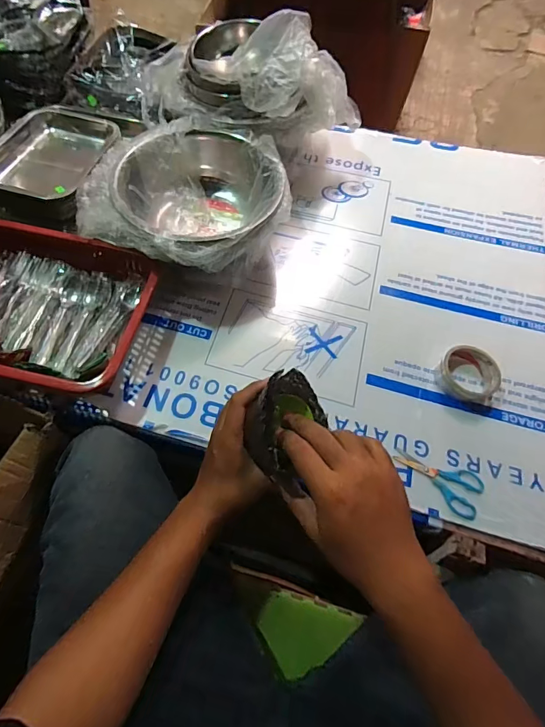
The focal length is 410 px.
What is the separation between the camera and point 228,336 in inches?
27.04

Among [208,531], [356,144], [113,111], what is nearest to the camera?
[208,531]

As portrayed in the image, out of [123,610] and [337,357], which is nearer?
[123,610]

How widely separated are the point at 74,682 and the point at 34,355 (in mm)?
421

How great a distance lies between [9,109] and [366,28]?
1134 millimetres

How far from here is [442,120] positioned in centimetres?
161.5

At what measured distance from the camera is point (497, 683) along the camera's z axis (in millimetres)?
325

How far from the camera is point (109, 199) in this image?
2.002ft

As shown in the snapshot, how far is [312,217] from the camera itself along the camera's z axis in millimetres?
820

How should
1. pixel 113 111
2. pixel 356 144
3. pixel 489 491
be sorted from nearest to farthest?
pixel 489 491 → pixel 113 111 → pixel 356 144

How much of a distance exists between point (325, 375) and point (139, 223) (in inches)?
14.73

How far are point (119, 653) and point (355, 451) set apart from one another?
0.854 feet

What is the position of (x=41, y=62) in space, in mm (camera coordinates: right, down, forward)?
(-478, -622, 759)

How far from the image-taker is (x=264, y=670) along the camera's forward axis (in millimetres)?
442

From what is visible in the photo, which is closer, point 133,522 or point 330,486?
point 330,486

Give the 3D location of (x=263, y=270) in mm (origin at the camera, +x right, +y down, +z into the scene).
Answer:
(-17, -178, 748)

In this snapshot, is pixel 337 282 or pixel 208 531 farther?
pixel 337 282

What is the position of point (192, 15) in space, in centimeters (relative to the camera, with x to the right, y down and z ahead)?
(-39.4, -171.4, 180.9)

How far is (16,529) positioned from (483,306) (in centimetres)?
82.8

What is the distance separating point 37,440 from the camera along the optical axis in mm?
605

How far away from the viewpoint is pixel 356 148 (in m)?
0.889

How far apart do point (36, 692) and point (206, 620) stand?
0.157 metres

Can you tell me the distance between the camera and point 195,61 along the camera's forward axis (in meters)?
0.676
